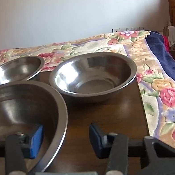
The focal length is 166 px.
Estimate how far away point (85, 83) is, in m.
0.28
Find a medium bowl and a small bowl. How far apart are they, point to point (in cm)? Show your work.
Medium bowl: pixel (93, 78), depth ≈ 28.3 cm
Small bowl: pixel (14, 71), depth ≈ 34.0 cm
Gap across the image ≈ 15.8 cm
Depth gap = 34.0 - 28.3 = 5.7 cm
Total distance = sqrt(gap across the image^2 + depth gap^2) = sqrt(15.8^2 + 5.7^2) = 16.8 cm
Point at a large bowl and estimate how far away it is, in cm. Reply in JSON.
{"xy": [12, 111], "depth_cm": 19.8}
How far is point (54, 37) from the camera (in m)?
2.03
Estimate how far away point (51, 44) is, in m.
1.33
